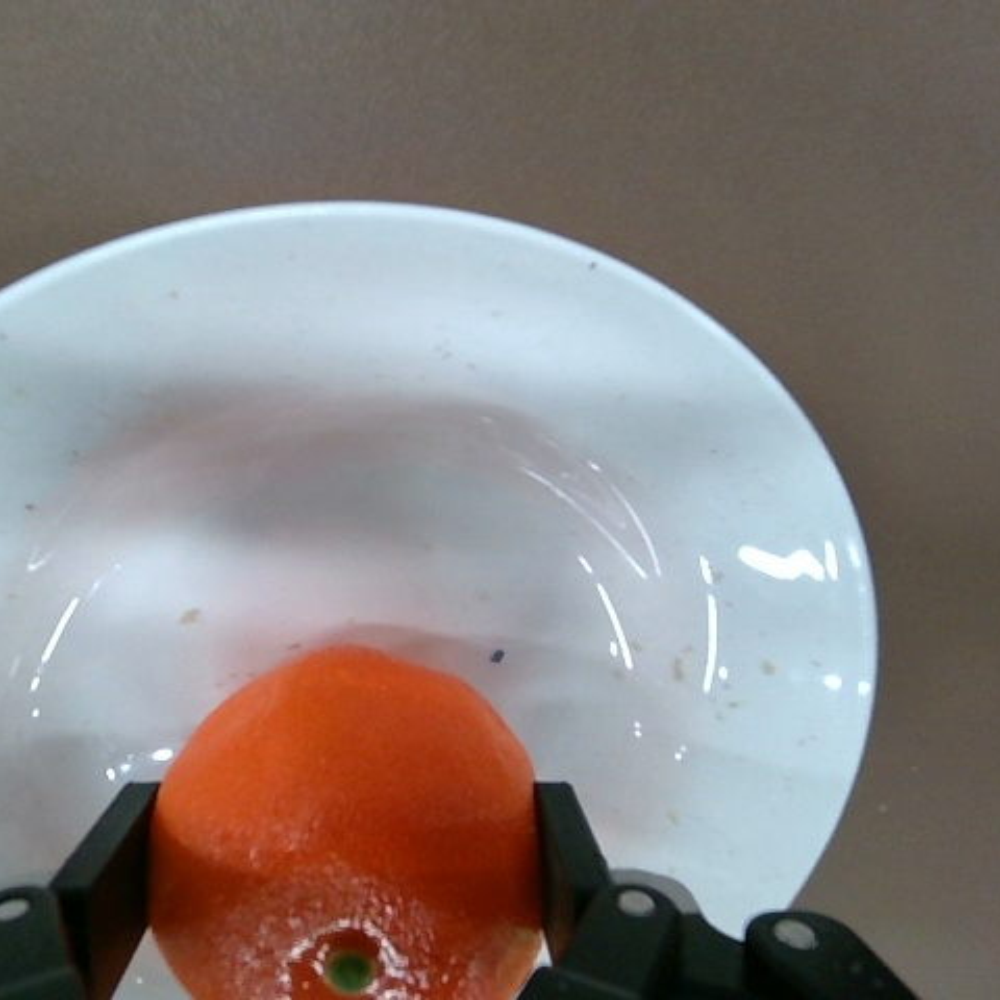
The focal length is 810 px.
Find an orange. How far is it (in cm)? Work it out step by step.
Position in the image: (348, 830)
Edge pixels: (155, 822), (536, 822)
Span in pixels = 536 - 155 = 381 px
Physical span ≈ 6.5 cm
Depth = focal length · physical span / span in pixels = 810 · 6.5 / 381 = 13.8 cm
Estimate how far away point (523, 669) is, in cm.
18.7
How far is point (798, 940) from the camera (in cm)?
9.9
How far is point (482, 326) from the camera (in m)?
0.141
